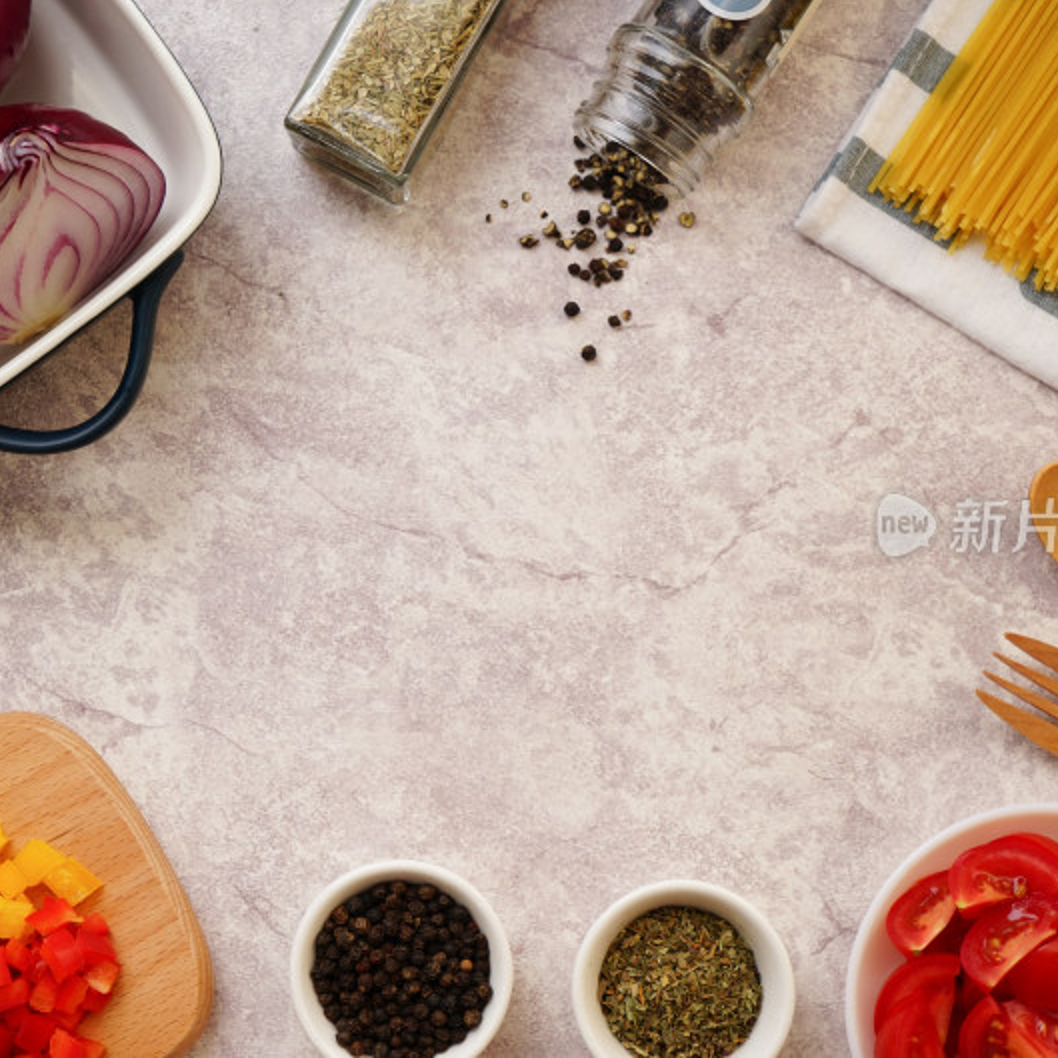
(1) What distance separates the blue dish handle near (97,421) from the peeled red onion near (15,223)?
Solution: 6.0 centimeters
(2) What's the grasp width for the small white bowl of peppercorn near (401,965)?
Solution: 6.3 centimeters
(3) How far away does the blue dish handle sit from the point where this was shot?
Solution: 51.7 centimeters
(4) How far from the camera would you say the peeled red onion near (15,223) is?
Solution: 49.2 centimeters
